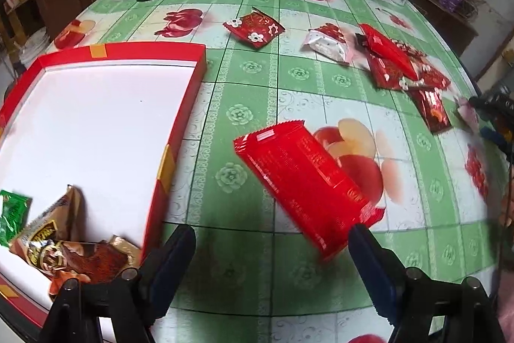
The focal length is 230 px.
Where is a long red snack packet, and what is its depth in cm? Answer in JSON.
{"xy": [324, 203], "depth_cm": 15.4}
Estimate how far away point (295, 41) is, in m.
0.26
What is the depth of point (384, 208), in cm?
17.2
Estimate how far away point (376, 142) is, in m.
0.20
